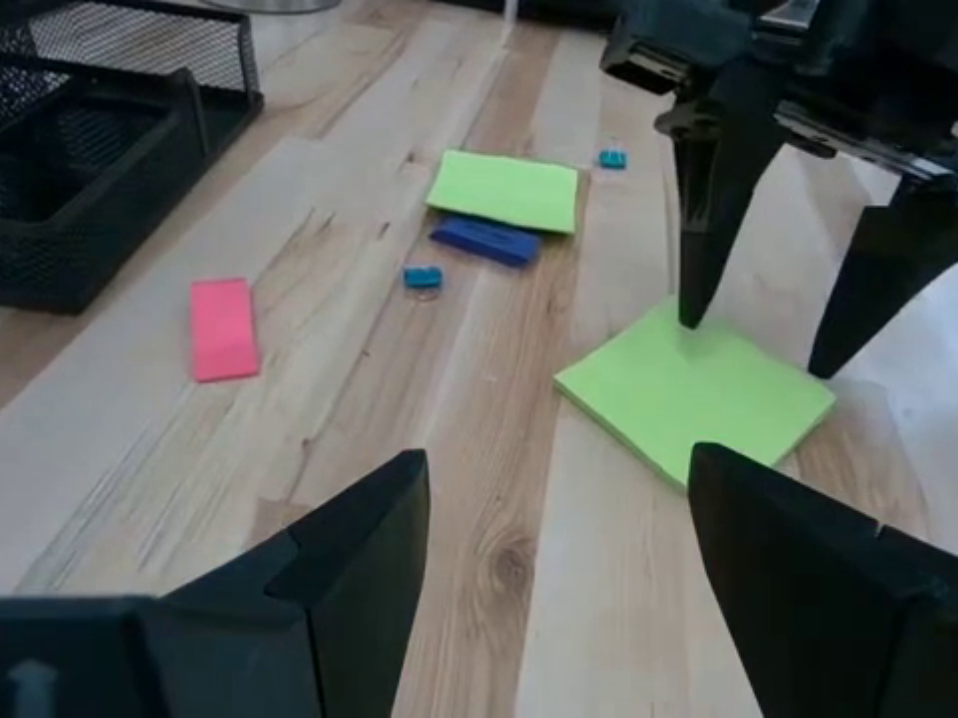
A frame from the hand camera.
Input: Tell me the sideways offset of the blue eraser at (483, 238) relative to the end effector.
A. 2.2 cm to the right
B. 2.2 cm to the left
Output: B
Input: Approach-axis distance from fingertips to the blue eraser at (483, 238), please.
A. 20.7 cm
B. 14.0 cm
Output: A
